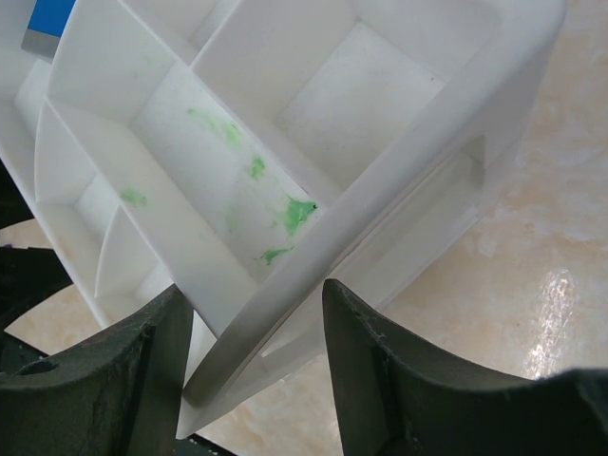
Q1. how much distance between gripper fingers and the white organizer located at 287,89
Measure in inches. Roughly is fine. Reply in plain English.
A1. From the fingertips, the distance to the white organizer located at 287,89 comes to 3 in.

